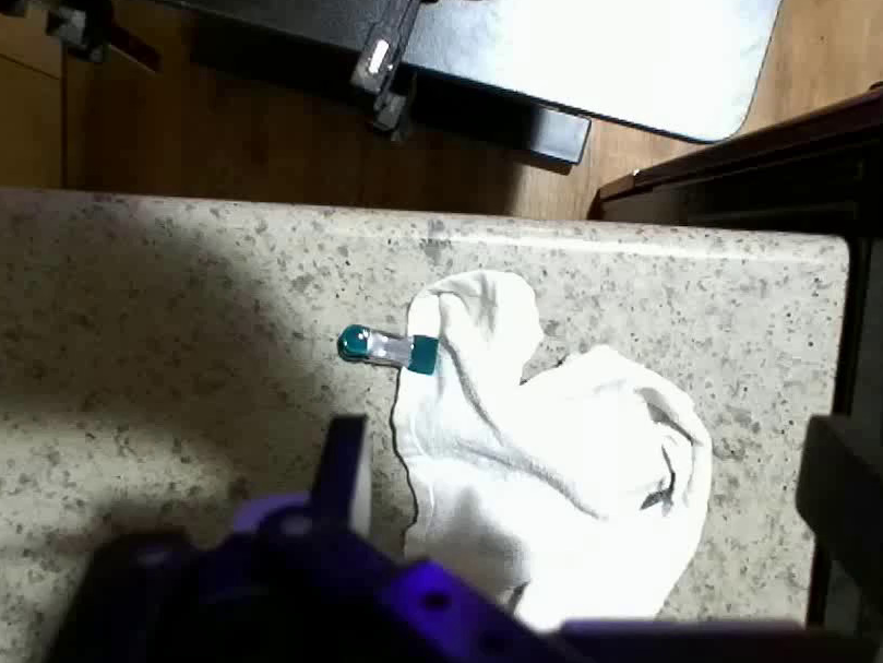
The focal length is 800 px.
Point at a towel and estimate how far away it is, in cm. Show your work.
Position in the image: (559, 461)
Opposite edges: (399, 380), (695, 548)
Span in the image = √((695 − 399)² + (548 − 380)²) = 340 px
Actual span ≈ 19.4 cm
Depth = focal length × actual span ÷ span in the image = 800 × 19.4 ÷ 340 = 45.6 cm
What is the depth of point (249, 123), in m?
1.300
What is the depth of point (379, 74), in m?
0.419
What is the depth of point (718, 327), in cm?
46.0
